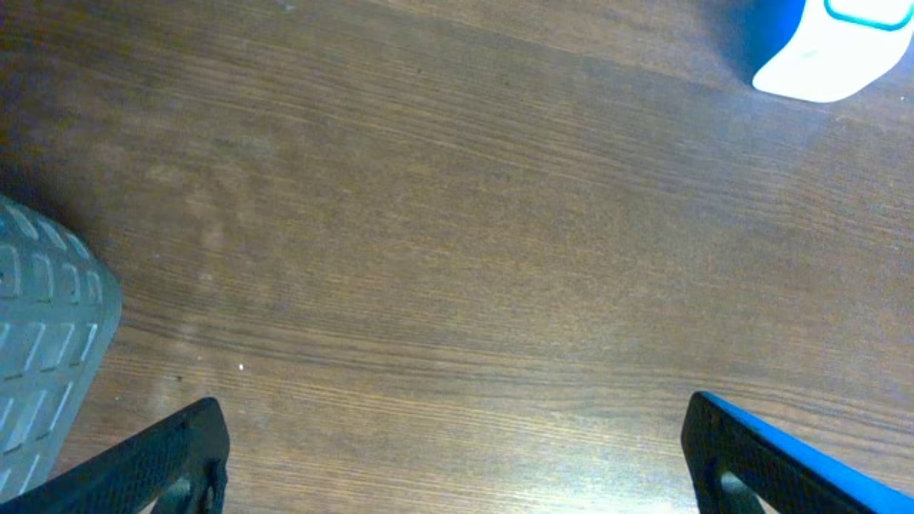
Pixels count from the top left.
Give the along-axis distance from the fingertip plane to the grey basket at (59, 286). (in m) A rough figure will do. Just the number.
=> 0.11
For the next grasp on the grey basket, shift left or shift right?
=> left
